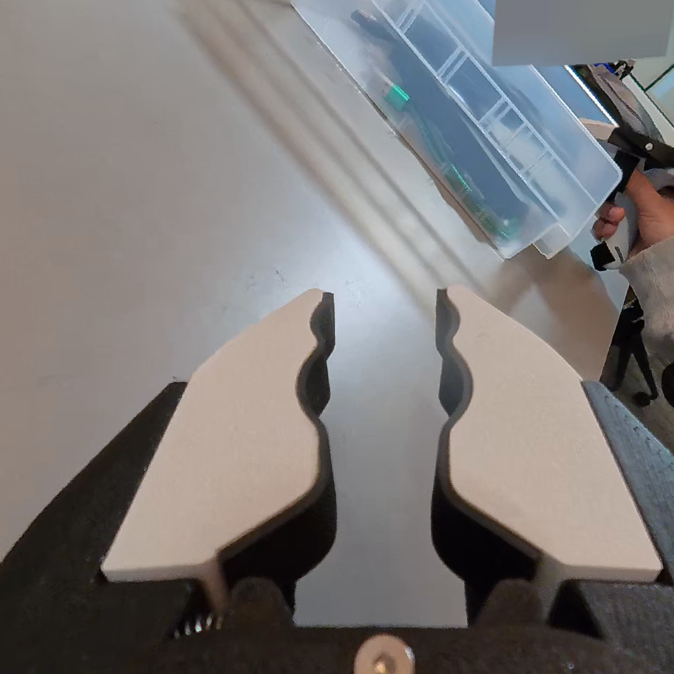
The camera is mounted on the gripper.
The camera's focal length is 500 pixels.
What's the z-distance of point (x=441, y=550) from the camera?
1. 3 inches
2. 7 inches
1. 3 inches

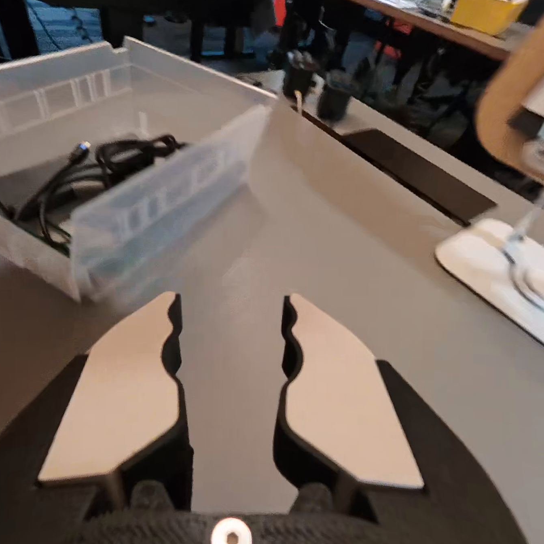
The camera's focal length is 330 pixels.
What's the z-distance of point (x=308, y=432) from the camera?
1. 1 inch
2. 6 inches
3. 3 inches
4. 12 inches
3. 3 inches

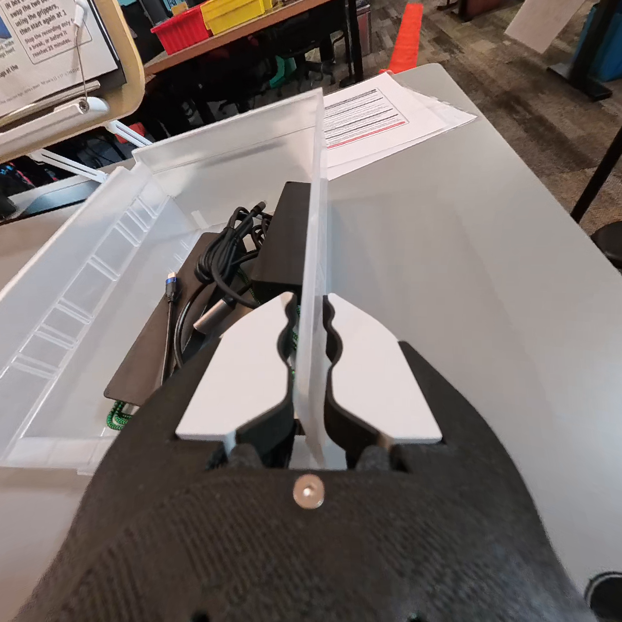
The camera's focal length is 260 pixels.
What's the z-distance of point (x=226, y=355) from the camera?
1. 2 inches
2. 3 inches
2. 3 inches

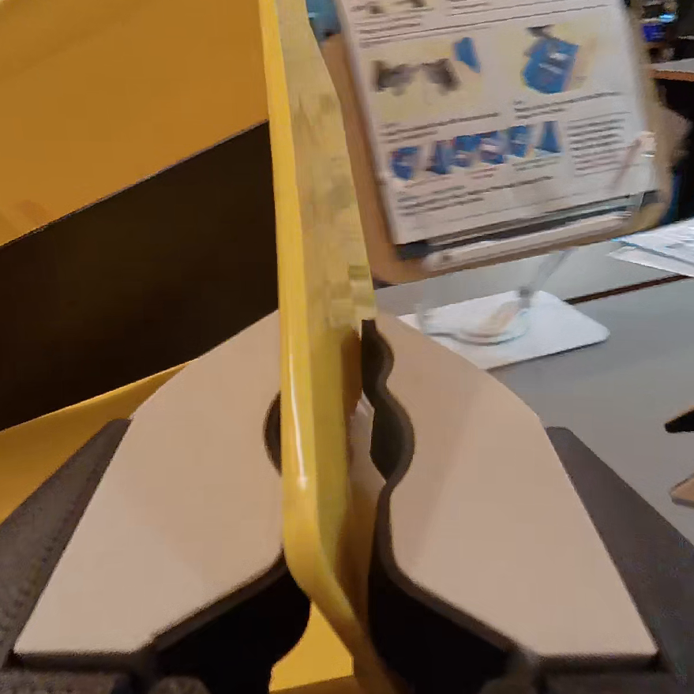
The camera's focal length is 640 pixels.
What's the z-distance of point (x=91, y=456) from the camera?
1. 3 inches
2. 8 inches
1. 3 inches

